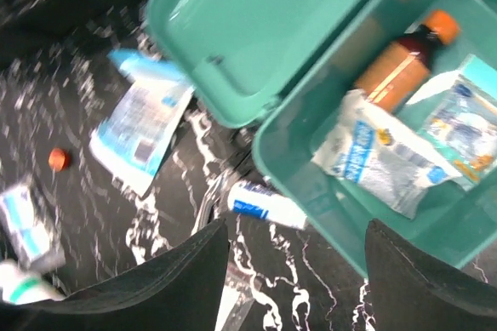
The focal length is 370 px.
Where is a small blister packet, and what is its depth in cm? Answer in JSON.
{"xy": [19, 204], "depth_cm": 48.3}
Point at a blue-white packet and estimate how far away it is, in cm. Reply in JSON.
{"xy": [133, 136], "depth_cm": 40.4}
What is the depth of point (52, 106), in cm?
46.4
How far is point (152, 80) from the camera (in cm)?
37.2
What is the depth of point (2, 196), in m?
0.490
